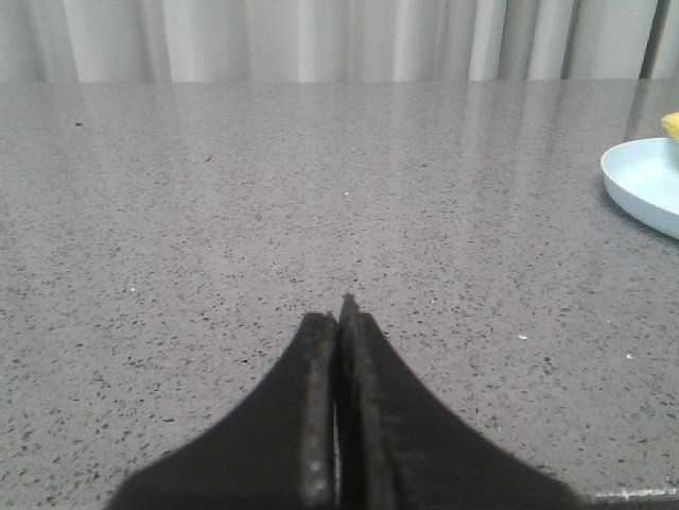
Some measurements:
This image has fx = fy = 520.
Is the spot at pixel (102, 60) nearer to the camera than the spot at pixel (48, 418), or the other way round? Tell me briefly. The spot at pixel (48, 418) is closer.
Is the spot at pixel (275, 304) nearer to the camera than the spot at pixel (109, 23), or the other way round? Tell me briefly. The spot at pixel (275, 304) is closer.
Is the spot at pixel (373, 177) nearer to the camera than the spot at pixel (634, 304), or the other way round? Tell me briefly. The spot at pixel (634, 304) is closer.
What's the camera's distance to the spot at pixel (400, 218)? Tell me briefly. Close to 34.0 centimeters.
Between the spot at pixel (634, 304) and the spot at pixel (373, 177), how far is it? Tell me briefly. It's about 20.5 centimeters.
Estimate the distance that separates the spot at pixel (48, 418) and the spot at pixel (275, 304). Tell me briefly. They're about 10.4 centimeters apart.
